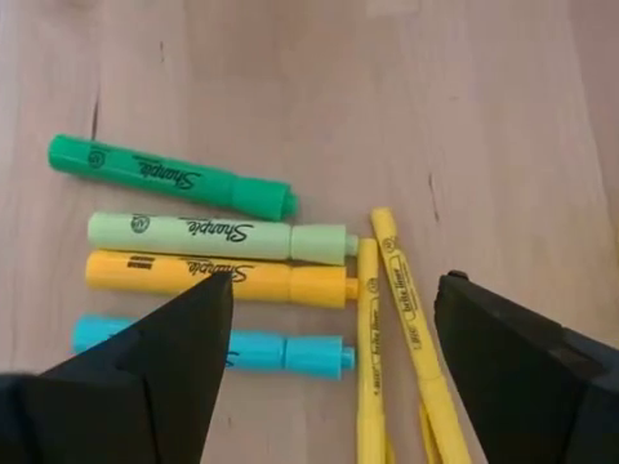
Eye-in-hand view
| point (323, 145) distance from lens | 20 cm |
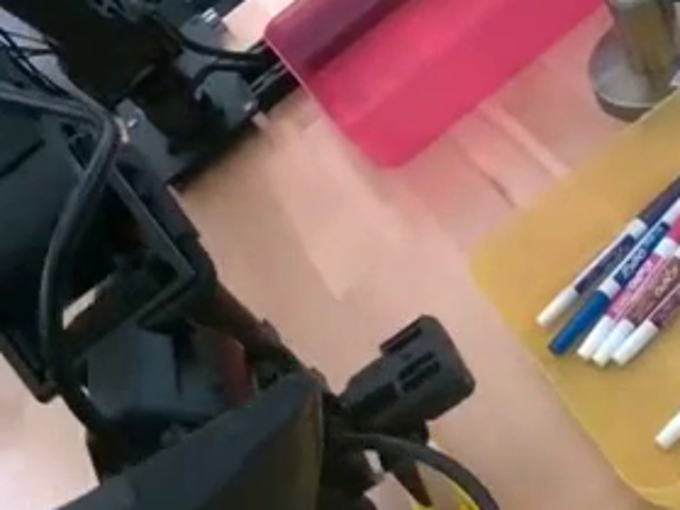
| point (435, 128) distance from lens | 62 cm |
